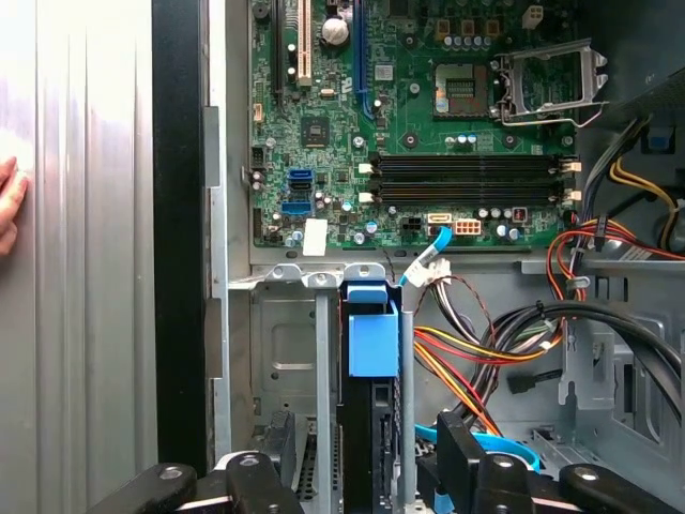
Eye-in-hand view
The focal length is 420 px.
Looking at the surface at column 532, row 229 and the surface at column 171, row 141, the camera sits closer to the surface at column 171, row 141.
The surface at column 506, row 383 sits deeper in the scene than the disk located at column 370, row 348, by sixteen centimetres.
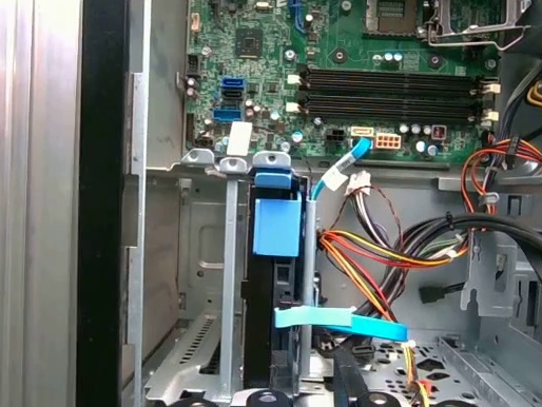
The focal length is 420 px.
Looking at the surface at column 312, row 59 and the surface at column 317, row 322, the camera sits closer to the surface at column 317, row 322.
